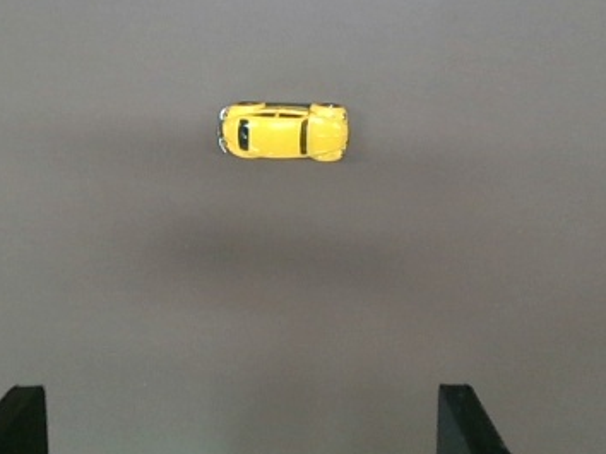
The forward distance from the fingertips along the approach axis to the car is 384 millimetres.
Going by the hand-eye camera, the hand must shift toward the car up.
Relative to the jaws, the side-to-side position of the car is 7 millimetres right.
